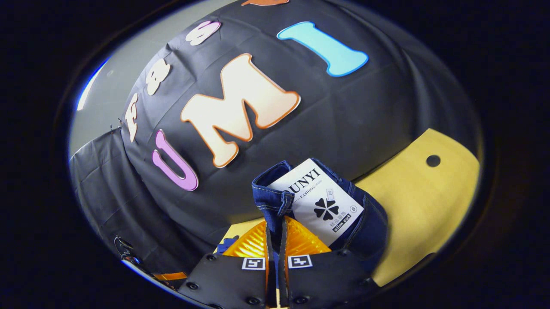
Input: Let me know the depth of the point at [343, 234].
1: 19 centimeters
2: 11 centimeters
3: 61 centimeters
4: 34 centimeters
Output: 2: 11 centimeters
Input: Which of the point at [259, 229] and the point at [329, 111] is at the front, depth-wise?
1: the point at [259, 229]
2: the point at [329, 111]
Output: 1: the point at [259, 229]
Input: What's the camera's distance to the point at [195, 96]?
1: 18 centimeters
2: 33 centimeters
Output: 2: 33 centimeters
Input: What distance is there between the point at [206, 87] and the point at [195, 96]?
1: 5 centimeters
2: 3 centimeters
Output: 1: 5 centimeters
